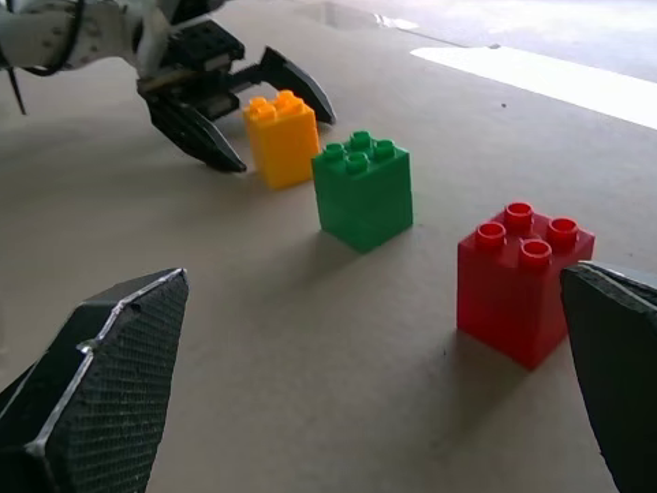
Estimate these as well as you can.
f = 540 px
Guess how far the green cube at (364,187) is from the lens.
[A] 40.6 inches
[B] 8.5 inches
[C] 3.9 inches
[D] 18.6 inches
Answer: B
how far away is the yellow-orange cube at (282,138) from the camera in this shot
[A] 41.3 inches
[B] 10.7 inches
[C] 21.0 inches
[D] 5.5 inches
Answer: B
What's the distance from my viewpoint to the red cube at (526,280)?
[A] 11.3 inches
[B] 6.1 inches
[C] 3.3 inches
[D] 20.9 inches
Answer: B
Of the surface at (439,449) and the surface at (142,307), is the latter farther from the camera?
[A] No
[B] Yes
Answer: A
Determine the additional camera distance of the surface at (142,205) over the surface at (650,320).
[A] 4.6 inches
[B] 8.6 inches
Answer: B
